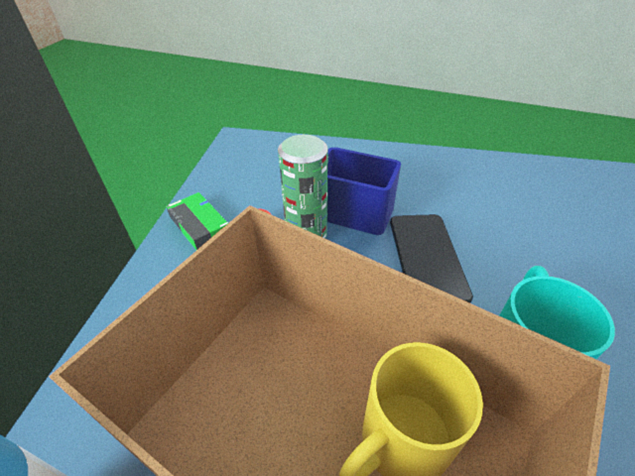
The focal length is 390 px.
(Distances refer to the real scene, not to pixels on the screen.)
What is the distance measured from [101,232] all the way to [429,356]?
842 millimetres

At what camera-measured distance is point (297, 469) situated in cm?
31.7

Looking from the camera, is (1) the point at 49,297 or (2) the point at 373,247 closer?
(2) the point at 373,247

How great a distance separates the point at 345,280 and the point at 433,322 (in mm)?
82

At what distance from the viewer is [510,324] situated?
275 millimetres

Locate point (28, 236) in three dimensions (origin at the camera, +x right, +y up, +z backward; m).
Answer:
(-0.523, 0.003, -0.711)

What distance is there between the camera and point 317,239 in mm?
337

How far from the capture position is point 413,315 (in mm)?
328

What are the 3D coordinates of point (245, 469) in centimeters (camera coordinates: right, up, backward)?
(-5.8, -18.7, -31.8)

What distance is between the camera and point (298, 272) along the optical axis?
38.7 cm

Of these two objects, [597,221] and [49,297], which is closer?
[597,221]

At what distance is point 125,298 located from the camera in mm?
443

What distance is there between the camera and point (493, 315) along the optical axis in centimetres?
28.1

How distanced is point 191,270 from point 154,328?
54 mm

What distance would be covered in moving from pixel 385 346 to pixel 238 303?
15.7cm

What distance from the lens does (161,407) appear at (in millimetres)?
354

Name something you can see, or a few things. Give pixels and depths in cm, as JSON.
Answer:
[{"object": "phone", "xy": [430, 254], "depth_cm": 47.5}, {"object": "can", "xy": [305, 182], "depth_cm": 41.9}, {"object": "bin", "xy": [360, 197], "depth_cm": 47.9}, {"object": "mug", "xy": [419, 411], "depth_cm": 34.5}]

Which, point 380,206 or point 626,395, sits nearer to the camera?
point 626,395
